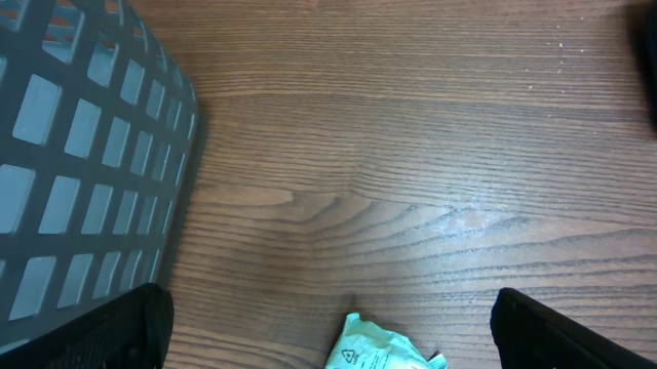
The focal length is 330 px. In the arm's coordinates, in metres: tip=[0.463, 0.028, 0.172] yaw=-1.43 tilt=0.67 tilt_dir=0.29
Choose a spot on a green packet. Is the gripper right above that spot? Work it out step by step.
Green packet: at (371, 347)
Spot straight below the gripper: (353, 271)
Offset right in the image ≈ 0.013 m
Offset up in the image ≈ -0.051 m
Image right, in the arm's axes = (cos(yaw), sin(yaw)) = (cos(-1.43), sin(-1.43)) = (0.140, -0.990)
Image up, in the arm's axes = (-sin(yaw), cos(yaw)) = (0.990, 0.140)
Move = offset right × image right + offset up × image up = 0.013 × (0.140, -0.990) + (-0.051) × (0.990, 0.140) = (-0.049, -0.020) m
Goal = tip + move = (0.463, 0.028) + (-0.049, -0.020) = (0.414, 0.008) m
Distance to move = √((-0.049)² + (-0.020)²) = 0.053 m
Lined up (within 0.02 m)? 0.053 ≥ 0.02, so no
